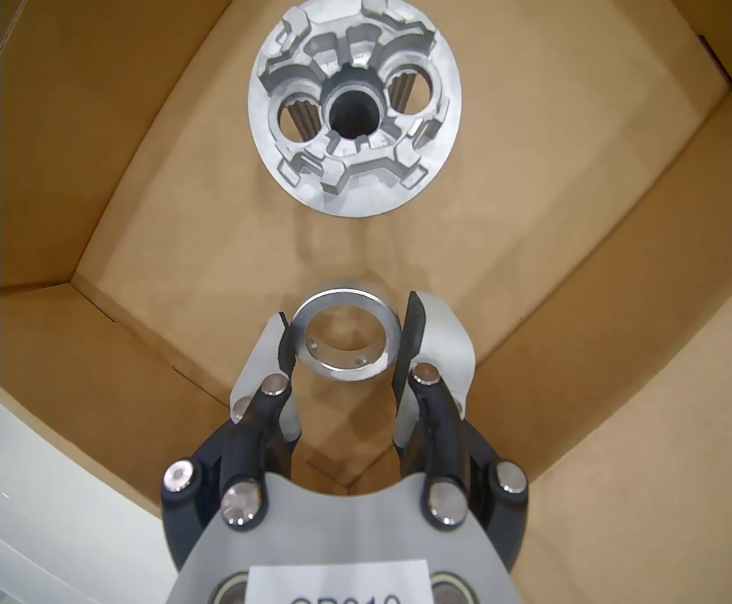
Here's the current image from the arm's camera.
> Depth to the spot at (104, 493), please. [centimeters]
19.0
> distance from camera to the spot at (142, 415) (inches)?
5.0
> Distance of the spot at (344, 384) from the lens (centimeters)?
16.4
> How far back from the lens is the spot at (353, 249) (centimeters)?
14.7
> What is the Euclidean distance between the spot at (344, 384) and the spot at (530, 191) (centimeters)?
14.7
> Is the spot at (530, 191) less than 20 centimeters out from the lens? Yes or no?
yes
